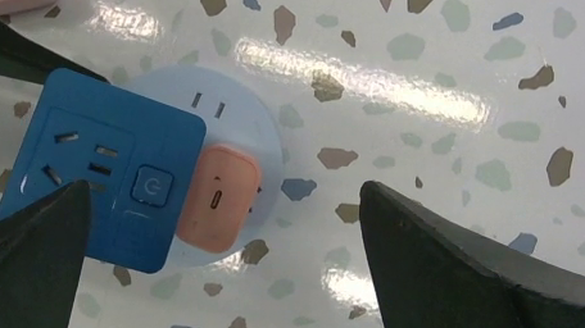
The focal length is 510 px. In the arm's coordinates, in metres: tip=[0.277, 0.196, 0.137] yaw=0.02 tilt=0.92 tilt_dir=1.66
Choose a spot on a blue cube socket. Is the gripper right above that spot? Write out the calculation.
Blue cube socket: pixel (96, 132)
Spot straight below the gripper: (238, 183)
Error right in the picture ≈ -0.047 m
Error up in the picture ≈ 0.019 m
Picture right, in the arm's axes = (cos(yaw), sin(yaw)) = (cos(0.02), sin(0.02)) = (1.000, 0.020)
Picture up, in the arm's axes = (-sin(yaw), cos(yaw)) = (-0.020, 1.000)
Move = error right * picture right + error up * picture up = -0.047 * (1.000, 0.020) + 0.019 * (-0.020, 1.000) = (-0.047, 0.018) m
Target = tip + move = (0.277, 0.196) + (-0.047, 0.018) = (0.230, 0.214) m
Length of the move = sqrt((-0.047)^2 + 0.018^2) = 0.050 m
Lined up (within 0.02 m)? 0.050 >= 0.02, so no
